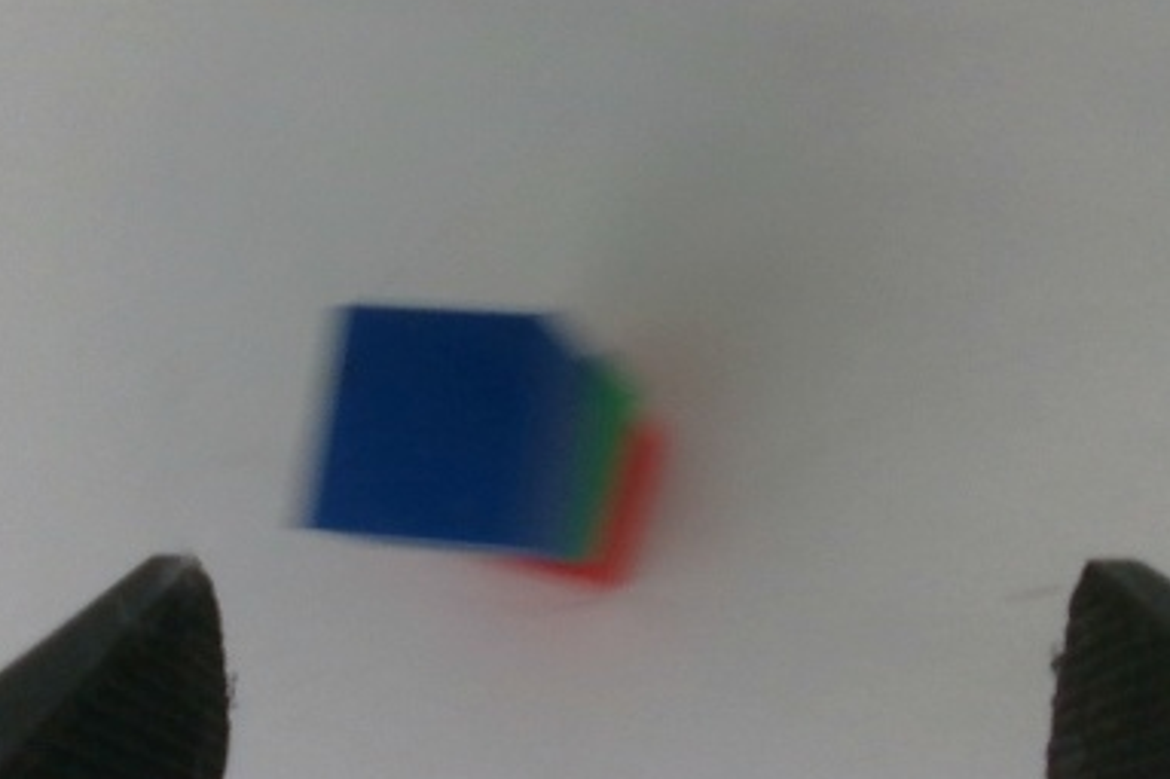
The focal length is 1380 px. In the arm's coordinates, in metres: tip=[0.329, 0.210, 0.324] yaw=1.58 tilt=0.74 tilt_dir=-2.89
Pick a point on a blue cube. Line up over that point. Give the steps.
Blue cube: pixel (438, 438)
Spot straight below the gripper: (821, 771)
Offset right in the picture: about -0.070 m
Offset up in the picture: about 0.065 m
Picture right, in the arm's axes = (cos(yaw), sin(yaw)) = (cos(1.58), sin(1.58)) = (-0.009, 1.000)
Picture up, in the arm's axes = (-sin(yaw), cos(yaw)) = (-1.000, -0.009)
Move = offset right * picture right + offset up * picture up = -0.070 * (-0.009, 1.000) + 0.065 * (-1.000, -0.009) = (-0.064, -0.071) m
Target = tip + move = (0.329, 0.210) + (-0.064, -0.071) = (0.265, 0.139) m
Distance to move = sqrt((-0.064)^2 + (-0.071)^2) = 0.096 m
Lined up to begin with (within 0.02 m)? 0.096 >= 0.02, so no
